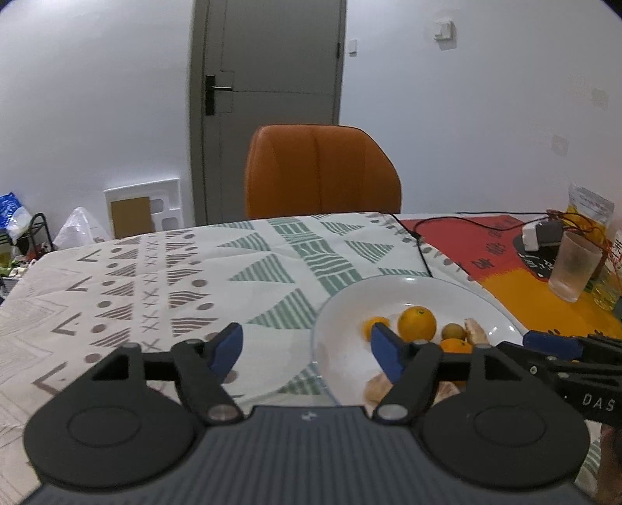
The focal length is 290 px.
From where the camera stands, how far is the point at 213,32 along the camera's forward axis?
3.666ft

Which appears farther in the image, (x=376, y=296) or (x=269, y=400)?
(x=376, y=296)

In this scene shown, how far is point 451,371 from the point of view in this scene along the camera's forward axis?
0.282 ft

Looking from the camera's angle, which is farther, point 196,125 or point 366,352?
point 196,125

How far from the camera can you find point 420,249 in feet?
1.386

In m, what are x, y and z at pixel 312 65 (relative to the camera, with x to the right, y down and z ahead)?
(0.025, -1.124, 1.403)

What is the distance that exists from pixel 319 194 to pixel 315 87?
1072 mm

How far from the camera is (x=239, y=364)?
0.232 meters

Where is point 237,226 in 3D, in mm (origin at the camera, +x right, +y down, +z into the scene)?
(-119, -55, 472)

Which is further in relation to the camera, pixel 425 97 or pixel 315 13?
pixel 315 13

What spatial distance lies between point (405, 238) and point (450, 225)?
0.182 meters

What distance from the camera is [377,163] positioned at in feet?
2.611

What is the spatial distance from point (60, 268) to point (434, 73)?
49.85 inches

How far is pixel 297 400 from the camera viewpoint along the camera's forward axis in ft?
0.669

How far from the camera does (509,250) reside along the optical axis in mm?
485

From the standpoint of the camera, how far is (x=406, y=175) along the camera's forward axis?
46.79 inches

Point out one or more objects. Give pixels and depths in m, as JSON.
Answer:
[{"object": "orange chair", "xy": [320, 171], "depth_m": 0.783}]

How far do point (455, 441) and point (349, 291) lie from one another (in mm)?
229
